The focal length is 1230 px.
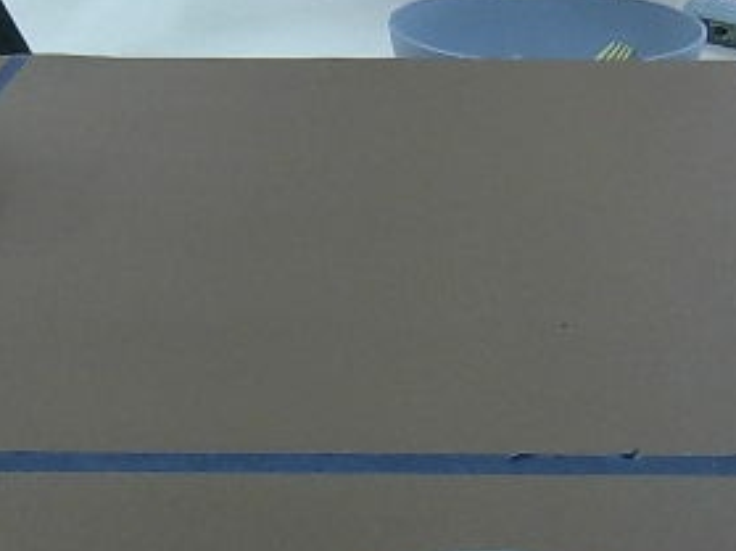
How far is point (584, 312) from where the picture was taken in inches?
16.29

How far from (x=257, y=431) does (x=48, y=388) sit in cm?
6.9

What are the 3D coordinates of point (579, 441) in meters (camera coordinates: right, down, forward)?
(0.059, 0.046, 0.340)

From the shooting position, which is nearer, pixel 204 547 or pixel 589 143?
pixel 204 547

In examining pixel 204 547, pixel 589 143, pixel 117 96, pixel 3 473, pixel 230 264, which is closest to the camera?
pixel 204 547

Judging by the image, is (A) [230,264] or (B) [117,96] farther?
(B) [117,96]

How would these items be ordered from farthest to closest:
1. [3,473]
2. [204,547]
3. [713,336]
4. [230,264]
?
[230,264], [713,336], [3,473], [204,547]

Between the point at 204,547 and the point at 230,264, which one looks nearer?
the point at 204,547

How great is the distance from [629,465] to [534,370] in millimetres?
56

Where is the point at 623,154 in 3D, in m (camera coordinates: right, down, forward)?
(0.114, -0.053, 0.555)

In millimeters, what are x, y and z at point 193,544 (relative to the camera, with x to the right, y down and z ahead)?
(-43, 66, 297)

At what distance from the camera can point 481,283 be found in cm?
43.3

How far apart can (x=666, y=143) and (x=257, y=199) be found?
0.19m

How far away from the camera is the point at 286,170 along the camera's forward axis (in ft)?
1.76

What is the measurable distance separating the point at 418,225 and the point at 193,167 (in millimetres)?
114

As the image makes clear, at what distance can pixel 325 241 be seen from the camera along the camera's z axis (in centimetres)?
46.6

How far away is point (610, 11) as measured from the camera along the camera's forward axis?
85.3 cm

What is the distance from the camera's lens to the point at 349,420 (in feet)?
1.15

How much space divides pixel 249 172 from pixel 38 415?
0.667 ft

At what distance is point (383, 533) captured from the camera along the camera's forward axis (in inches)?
11.88

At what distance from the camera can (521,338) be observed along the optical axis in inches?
15.58

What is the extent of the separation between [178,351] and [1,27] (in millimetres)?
595

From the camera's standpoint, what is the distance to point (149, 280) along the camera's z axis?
0.43 meters
